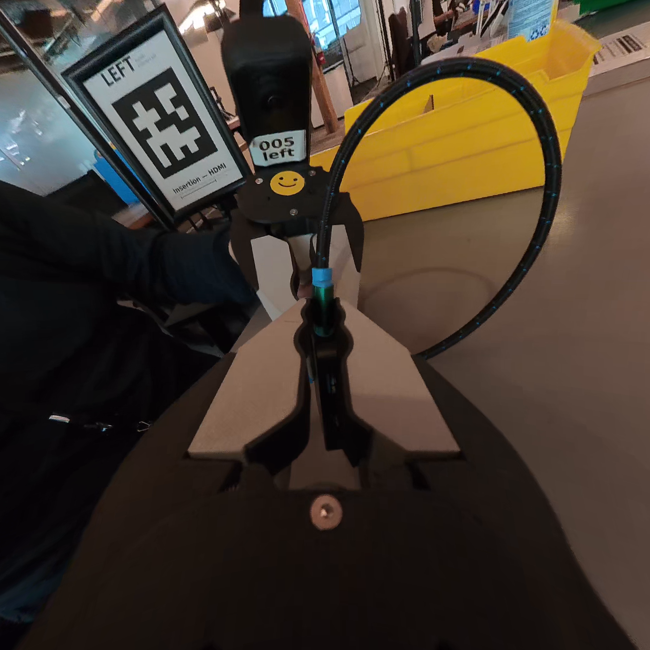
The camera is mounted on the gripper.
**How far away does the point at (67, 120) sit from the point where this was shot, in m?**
About 2.599 metres from the camera.

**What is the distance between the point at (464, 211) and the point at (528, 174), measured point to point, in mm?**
Close to 63 millimetres.

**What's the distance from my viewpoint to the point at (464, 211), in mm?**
The depth is 310 millimetres.

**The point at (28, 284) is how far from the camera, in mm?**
300 millimetres.

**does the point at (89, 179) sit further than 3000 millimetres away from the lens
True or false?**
False

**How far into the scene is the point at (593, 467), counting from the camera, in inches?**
That's 5.1 inches.

